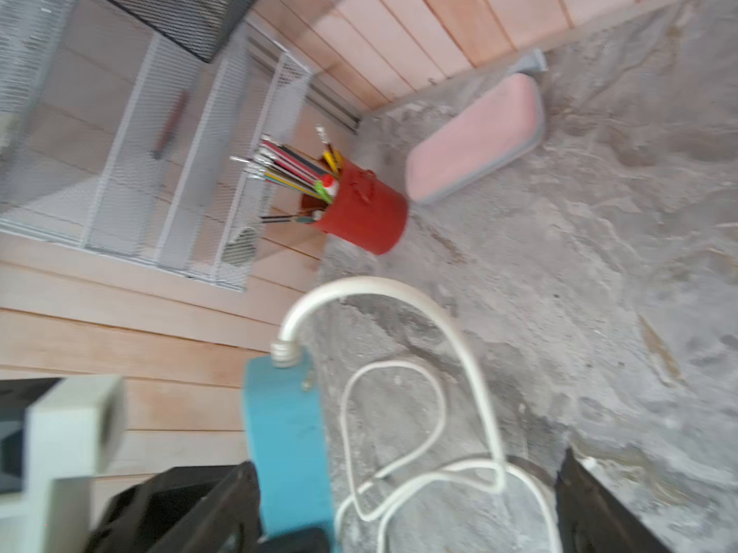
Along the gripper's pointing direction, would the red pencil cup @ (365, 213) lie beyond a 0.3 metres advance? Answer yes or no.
yes
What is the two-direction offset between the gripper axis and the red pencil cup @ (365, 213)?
left: 0.060 metres, down: 0.038 metres
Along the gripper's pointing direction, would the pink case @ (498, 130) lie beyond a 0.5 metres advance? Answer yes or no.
no
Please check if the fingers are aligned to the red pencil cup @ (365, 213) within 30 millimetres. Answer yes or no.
no
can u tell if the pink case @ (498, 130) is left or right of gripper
right
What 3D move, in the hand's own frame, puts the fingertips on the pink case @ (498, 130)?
right: 0.087 metres, up: 0.057 metres, forward: 0.324 metres
